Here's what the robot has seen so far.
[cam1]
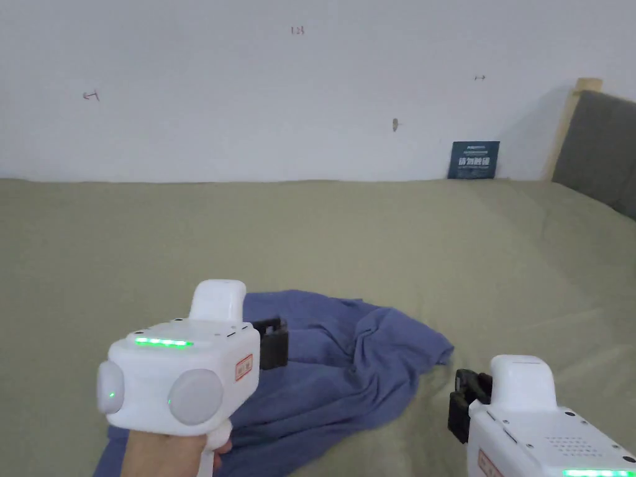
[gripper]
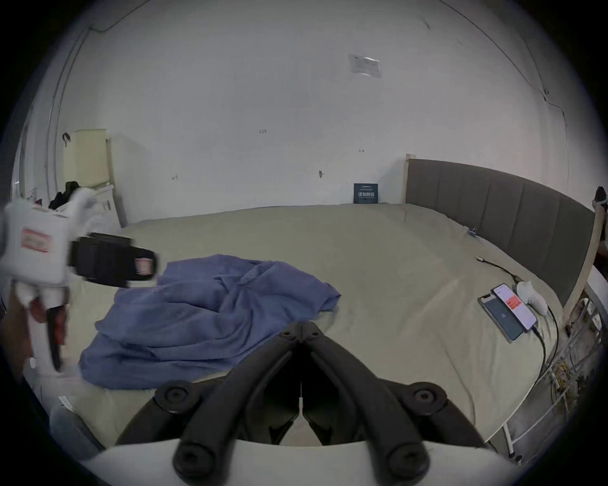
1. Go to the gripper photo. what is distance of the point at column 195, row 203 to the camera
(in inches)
41.3
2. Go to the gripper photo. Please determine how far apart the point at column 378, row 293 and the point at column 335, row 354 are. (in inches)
12.1
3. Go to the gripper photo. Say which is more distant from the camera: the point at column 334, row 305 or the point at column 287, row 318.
point at column 334, row 305
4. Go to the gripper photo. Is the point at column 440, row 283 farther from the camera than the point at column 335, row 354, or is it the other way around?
point at column 440, row 283
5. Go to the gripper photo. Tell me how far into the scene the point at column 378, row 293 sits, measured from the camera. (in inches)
13.4
